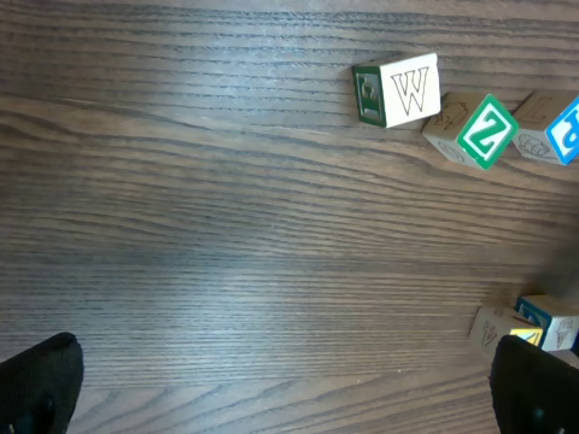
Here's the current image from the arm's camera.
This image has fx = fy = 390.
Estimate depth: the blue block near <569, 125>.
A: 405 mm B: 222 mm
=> B
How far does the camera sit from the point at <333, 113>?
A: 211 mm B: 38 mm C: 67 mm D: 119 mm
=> A
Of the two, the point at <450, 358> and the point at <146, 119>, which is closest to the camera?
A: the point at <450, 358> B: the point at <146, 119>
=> B
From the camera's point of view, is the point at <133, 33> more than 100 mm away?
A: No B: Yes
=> B
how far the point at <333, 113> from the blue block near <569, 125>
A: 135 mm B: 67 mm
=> A
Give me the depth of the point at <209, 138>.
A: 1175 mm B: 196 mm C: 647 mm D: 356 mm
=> B
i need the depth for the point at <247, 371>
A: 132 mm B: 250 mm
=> B
